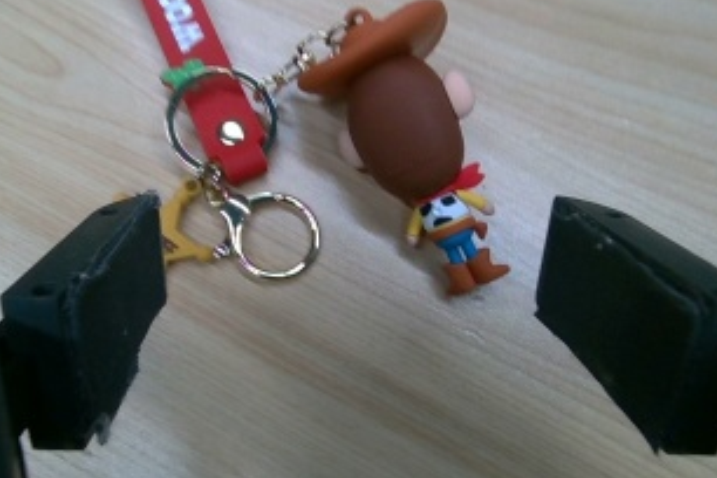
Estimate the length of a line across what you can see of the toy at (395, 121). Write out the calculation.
True span ≈ 7.7 cm
Edge pixels: (360, 10), (450, 294)
Apparent span = √((450 - 360)² + (294 - 10)²) = 298 px
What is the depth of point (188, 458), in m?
0.118
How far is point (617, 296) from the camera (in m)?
0.075
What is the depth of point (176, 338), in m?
0.127
